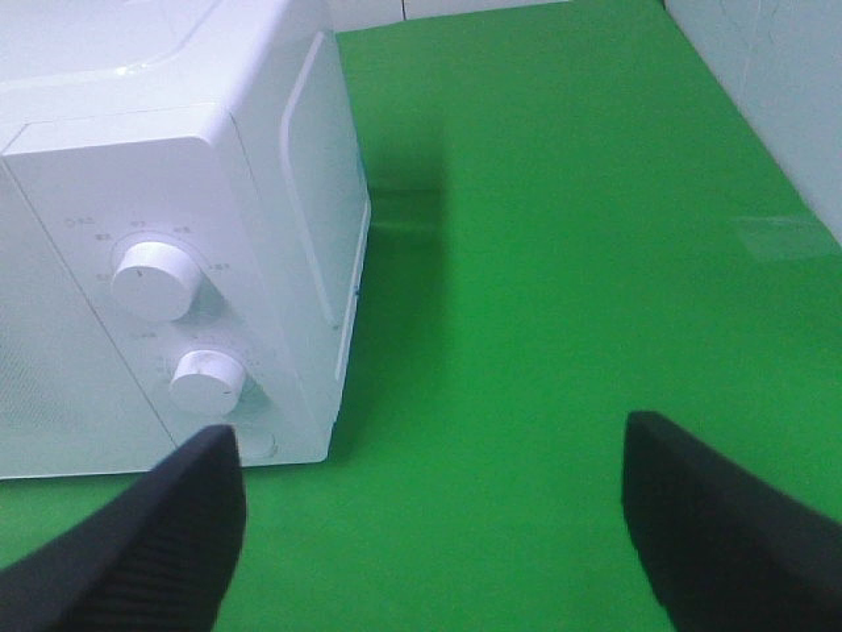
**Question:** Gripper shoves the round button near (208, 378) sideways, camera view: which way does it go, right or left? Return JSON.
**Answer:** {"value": "left"}

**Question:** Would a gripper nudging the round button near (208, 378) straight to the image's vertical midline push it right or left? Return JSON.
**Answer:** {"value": "right"}

